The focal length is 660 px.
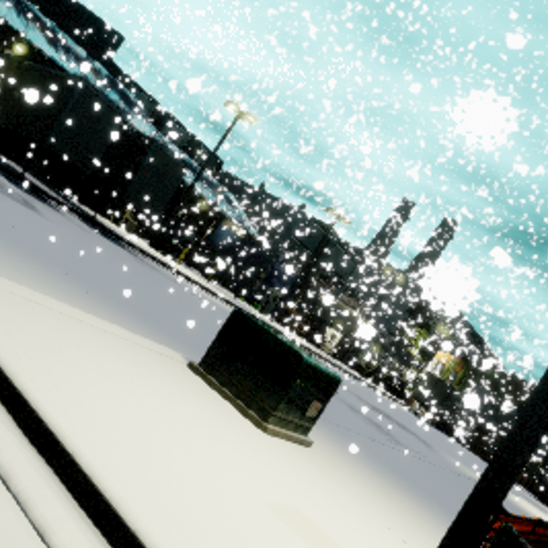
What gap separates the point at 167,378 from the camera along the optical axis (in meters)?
7.88

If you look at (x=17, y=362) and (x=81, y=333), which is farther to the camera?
(x=81, y=333)

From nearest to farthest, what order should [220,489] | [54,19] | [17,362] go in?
1. [17,362]
2. [220,489]
3. [54,19]

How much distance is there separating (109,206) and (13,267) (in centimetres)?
3316

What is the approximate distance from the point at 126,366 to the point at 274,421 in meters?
2.65

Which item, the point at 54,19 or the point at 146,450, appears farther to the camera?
the point at 54,19

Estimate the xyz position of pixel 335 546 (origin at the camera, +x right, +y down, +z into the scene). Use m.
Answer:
(0.44, 2.28, 6.23)

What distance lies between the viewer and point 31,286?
891cm

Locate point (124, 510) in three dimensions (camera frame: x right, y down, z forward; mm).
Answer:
(-874, 1304, 3832)

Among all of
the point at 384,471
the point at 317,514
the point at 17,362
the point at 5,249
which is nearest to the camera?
the point at 17,362

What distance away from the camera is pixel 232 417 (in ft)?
27.5

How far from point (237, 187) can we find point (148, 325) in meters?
56.1

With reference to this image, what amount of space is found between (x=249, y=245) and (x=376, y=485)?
54.9m

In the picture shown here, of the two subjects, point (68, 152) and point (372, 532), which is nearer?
point (372, 532)

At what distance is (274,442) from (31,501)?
17.2 ft

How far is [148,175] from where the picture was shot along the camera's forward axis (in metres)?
26.9

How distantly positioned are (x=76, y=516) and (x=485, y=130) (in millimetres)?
3165

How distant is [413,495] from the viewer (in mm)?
12671

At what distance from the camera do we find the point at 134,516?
382cm

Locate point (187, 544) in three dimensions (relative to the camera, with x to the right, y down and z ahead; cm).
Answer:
(-53, 150, 393)

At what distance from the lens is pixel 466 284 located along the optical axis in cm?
222

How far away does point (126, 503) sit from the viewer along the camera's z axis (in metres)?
3.86

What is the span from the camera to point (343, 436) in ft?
46.2
